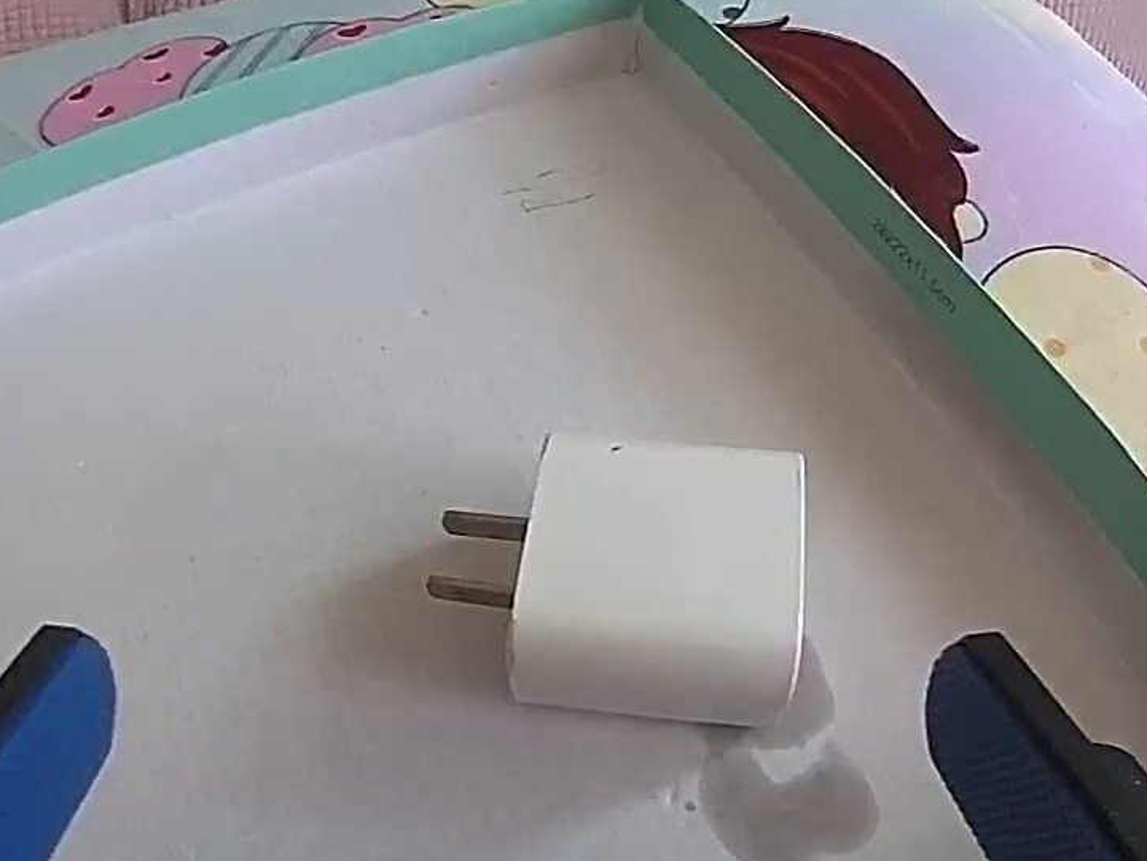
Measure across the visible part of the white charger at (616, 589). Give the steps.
Actual size: about 4.2 cm
Endpoints: (607, 710), (628, 440)
Apparent size = sqrt((628 - 607)^2 + (710 - 440)^2) = 271 px
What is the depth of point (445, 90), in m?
0.25
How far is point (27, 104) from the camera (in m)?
0.29
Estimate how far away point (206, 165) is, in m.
0.23
